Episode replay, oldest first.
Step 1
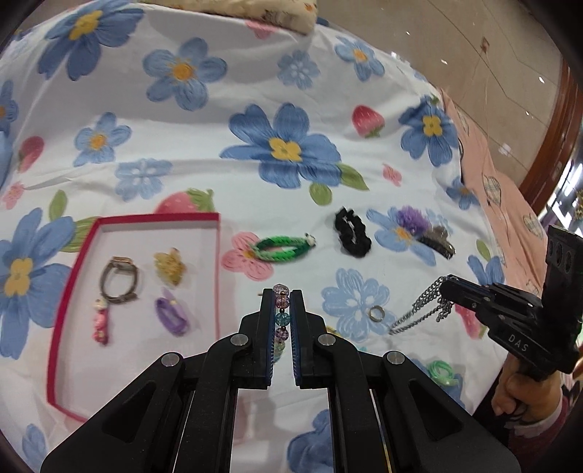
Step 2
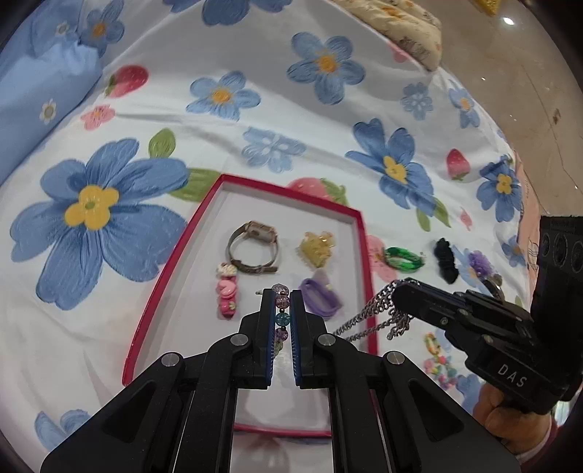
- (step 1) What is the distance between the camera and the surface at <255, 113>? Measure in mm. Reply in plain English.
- The surface at <255, 113> is at a depth of 455 mm.
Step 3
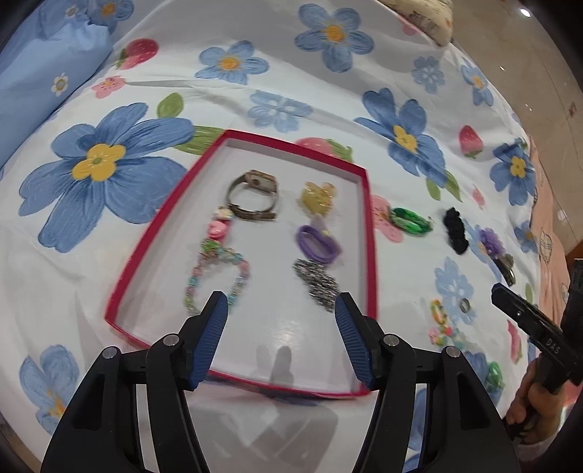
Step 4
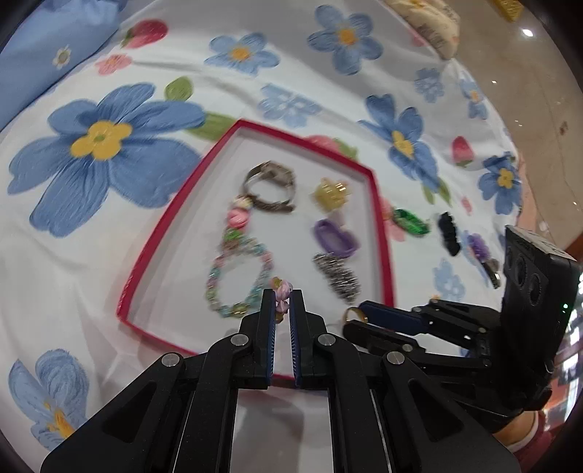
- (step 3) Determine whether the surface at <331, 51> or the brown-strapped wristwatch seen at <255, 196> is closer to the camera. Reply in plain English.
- Depth-wise, of the surface at <331, 51> and the brown-strapped wristwatch seen at <255, 196>, the nearer is the brown-strapped wristwatch seen at <255, 196>.
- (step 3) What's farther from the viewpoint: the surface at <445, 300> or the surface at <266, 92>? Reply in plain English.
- Of the surface at <445, 300> and the surface at <266, 92>, the more distant from the viewpoint is the surface at <266, 92>.
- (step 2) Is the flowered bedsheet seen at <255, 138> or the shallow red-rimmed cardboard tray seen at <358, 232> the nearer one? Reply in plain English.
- From the camera's viewpoint, the closer of the flowered bedsheet seen at <255, 138> and the shallow red-rimmed cardboard tray seen at <358, 232> is the shallow red-rimmed cardboard tray.
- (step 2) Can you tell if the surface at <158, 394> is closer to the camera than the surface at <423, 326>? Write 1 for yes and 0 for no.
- 1
